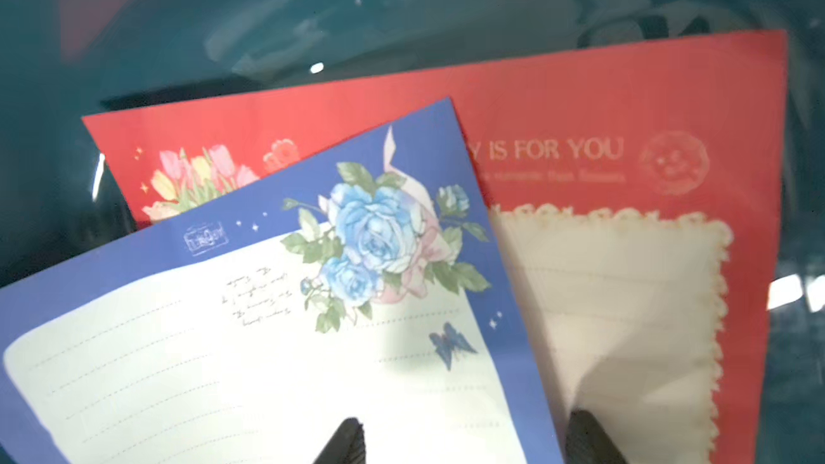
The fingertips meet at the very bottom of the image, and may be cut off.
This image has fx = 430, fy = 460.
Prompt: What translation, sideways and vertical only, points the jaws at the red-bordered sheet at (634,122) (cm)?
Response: 3.0 cm right, then 6.5 cm up

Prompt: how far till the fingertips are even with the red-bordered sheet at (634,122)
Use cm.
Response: 1.0 cm

